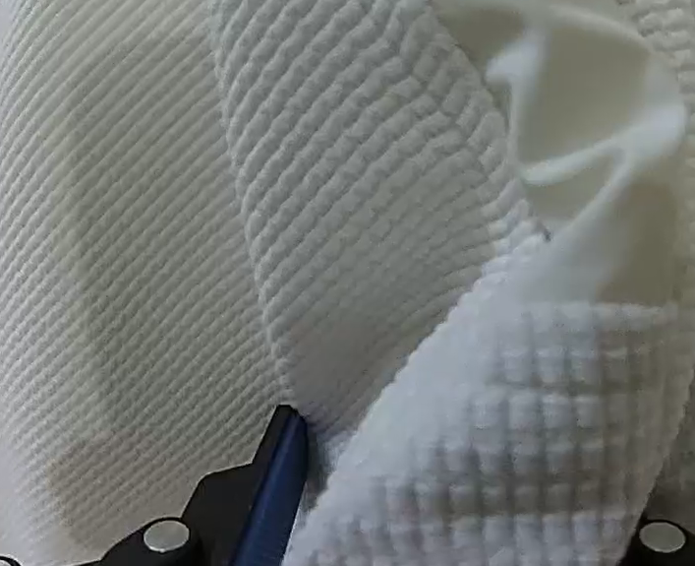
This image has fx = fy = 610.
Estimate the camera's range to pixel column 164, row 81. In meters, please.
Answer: 0.105 meters
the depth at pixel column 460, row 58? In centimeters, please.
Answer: 7.3 centimeters
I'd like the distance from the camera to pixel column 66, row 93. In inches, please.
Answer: 4.5 inches
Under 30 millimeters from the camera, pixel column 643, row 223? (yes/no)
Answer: no
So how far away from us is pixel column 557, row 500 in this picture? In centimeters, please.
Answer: 6.1 centimeters
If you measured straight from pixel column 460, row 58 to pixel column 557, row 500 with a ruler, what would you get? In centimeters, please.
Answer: 5.5 centimeters
